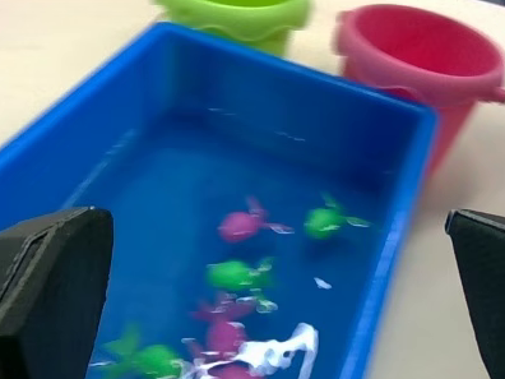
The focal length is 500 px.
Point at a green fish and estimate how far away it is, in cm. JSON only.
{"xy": [156, 361], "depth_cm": 23.3}
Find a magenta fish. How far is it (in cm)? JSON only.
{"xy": [241, 225], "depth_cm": 30.4}
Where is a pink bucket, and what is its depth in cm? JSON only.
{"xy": [413, 52], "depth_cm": 38.1}
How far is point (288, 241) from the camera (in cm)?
30.3
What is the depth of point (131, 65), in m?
0.31
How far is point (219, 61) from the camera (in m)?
0.33
